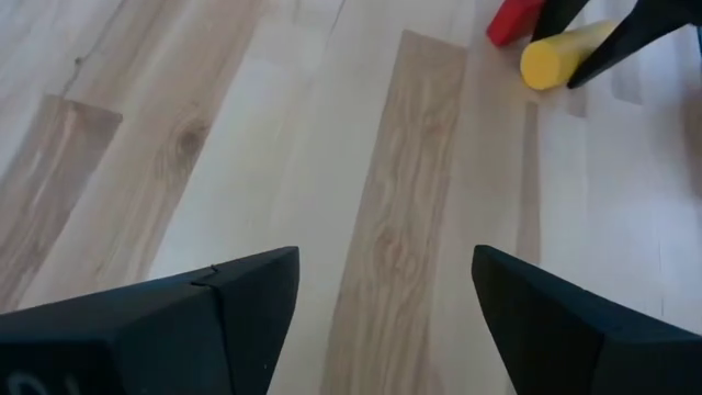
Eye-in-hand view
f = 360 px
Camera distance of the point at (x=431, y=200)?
7.8 inches.
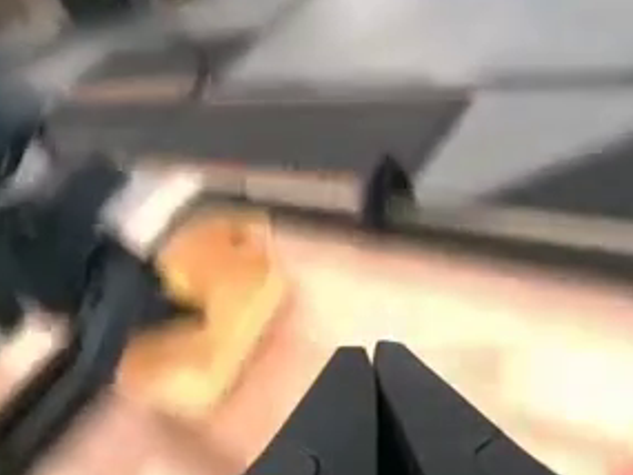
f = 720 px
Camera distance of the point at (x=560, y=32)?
93.0 inches.
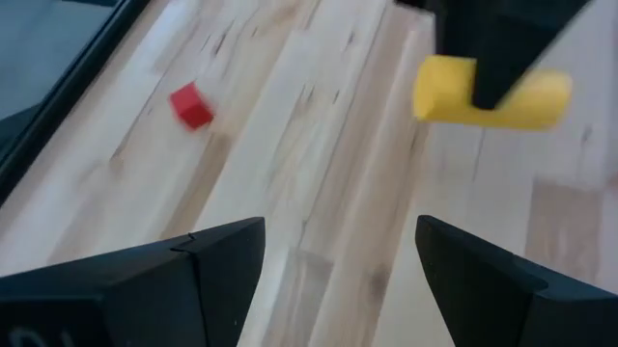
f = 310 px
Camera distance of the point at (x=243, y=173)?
11.7 inches.
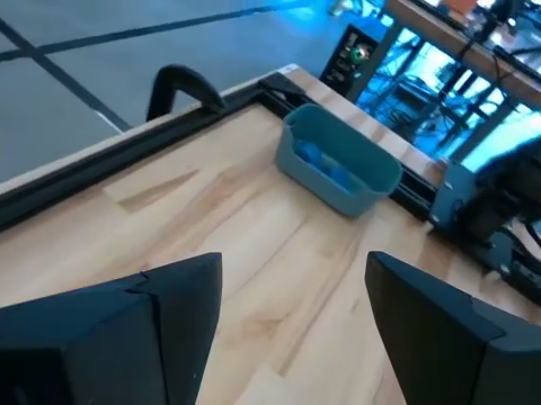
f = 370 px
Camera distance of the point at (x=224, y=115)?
19.5 inches.
